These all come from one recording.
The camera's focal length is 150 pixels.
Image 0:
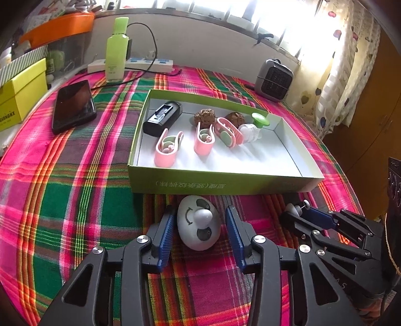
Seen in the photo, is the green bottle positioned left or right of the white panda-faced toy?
Left
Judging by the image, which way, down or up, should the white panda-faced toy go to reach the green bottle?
Up
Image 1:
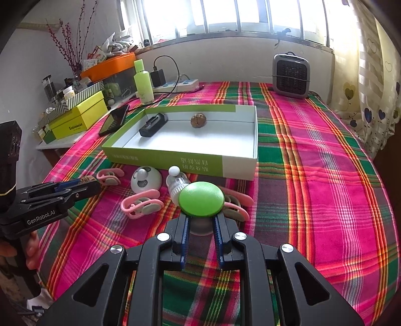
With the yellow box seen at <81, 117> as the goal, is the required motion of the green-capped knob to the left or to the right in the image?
Left
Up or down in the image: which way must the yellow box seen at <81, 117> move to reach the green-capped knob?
Down
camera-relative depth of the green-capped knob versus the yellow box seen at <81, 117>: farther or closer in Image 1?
Closer
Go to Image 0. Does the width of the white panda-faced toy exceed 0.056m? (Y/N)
N
